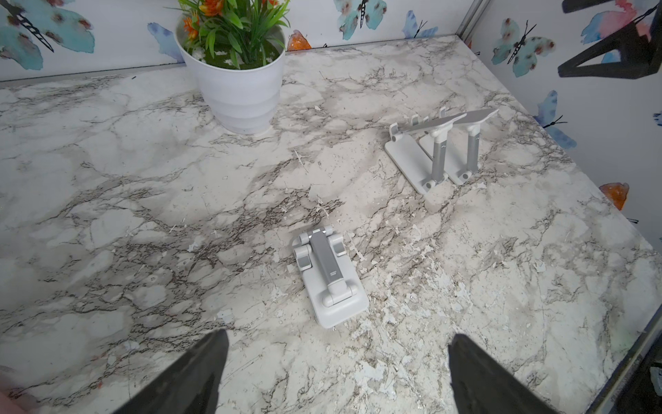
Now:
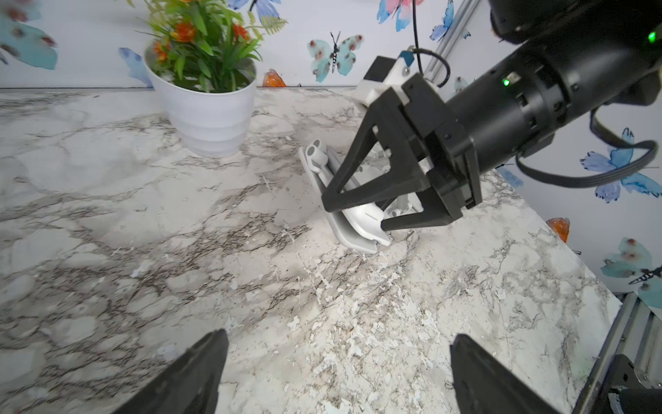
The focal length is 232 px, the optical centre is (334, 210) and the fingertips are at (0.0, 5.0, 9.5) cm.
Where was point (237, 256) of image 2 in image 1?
[277, 231]
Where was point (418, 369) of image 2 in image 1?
[450, 337]
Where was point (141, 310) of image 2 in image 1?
[200, 280]
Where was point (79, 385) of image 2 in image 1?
[161, 340]
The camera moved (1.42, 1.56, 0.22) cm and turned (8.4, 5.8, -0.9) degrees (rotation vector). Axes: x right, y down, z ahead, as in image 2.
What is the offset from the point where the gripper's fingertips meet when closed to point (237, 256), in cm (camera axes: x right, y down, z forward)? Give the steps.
Same point in image 1: (277, 231)
Lens distortion: small
Corrected for the turn = (277, 231) rotated by (-8.4, -5.8, 0.9) degrees = (249, 266)
Disparity in x = 249 - 237 = 12 px
Pixels from centre = 249 - 334 = -85 px
Depth = (focal length · move right - pixels from centre · move ahead) / disparity = (232 · 1.42 - (-85) · 0.22) / 12 = (329.44 - (-18.7)) / 12 = 348.14 / 12 = 29.0 cm
Right of the camera ≈ -12.0 cm
Down from the camera ≈ 5.4 cm
From the fingertips = (right, down, depth) - fingertips = (-12.0, 5.4, 29.0) - (0.0, 5.0, 9.5) = (-12.0, 0.4, 19.5) cm
Between the fingers? no
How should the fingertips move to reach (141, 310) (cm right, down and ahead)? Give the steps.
Same point in image 1: (200, 280)
Lens distortion: small
Corrected for the turn = (200, 280) rotated by (-8.4, -5.8, 0.9) degrees = (156, 323)
Disparity in x = 156 - 141 = 15 px
Pixels from centre = 156 - 334 = -178 px
Depth = (focal length · move right - pixels from centre · move ahead) / disparity = (232 · 1.42 - (-178) · 0.22) / 15 = (329.44 - (-39.16)) / 15 = 368.6 / 15 = 24.6 cm
Right of the camera ≈ -20.5 cm
Down from the camera ≈ 9.8 cm
From the fingertips = (right, down, depth) - fingertips = (-20.5, 9.8, 24.6) - (0.0, 5.0, 9.5) = (-20.5, 4.8, 15.1) cm
Between the fingers? no
